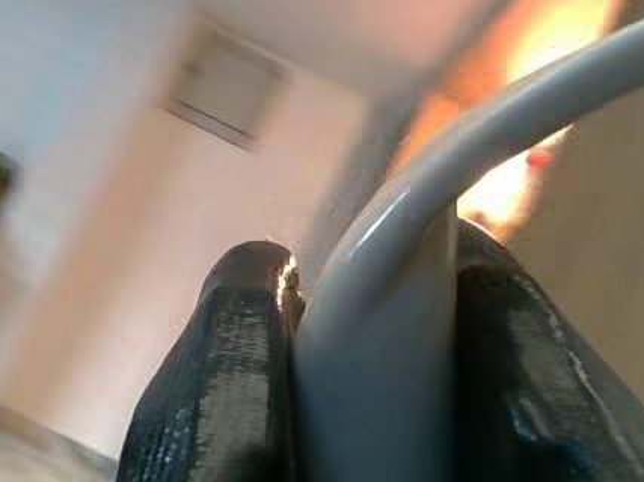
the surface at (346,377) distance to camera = 6.5 cm.
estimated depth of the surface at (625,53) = 6.5 cm.
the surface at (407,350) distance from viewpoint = 6.6 cm.
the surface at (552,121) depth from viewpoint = 6.6 cm.
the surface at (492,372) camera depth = 6.2 cm.
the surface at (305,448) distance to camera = 6.7 cm.
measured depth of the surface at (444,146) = 6.6 cm.
